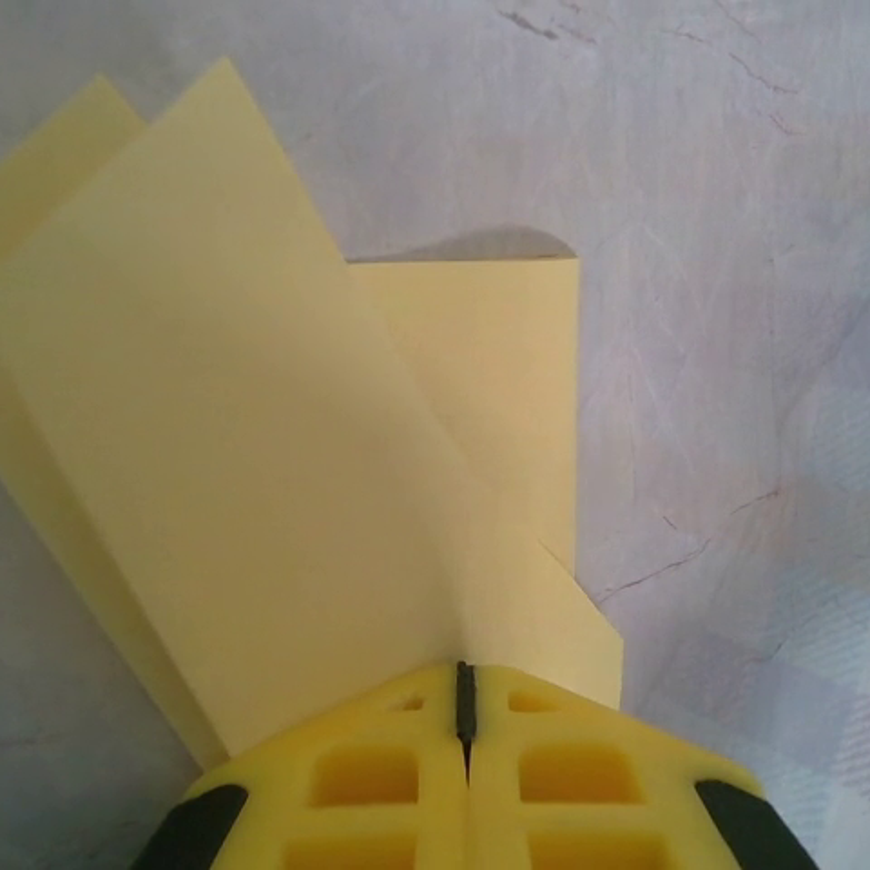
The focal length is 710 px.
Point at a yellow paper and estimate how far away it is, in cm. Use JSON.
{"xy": [441, 620], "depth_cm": 8.9}
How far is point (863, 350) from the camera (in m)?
0.197
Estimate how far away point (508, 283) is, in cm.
8.6
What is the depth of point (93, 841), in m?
0.063
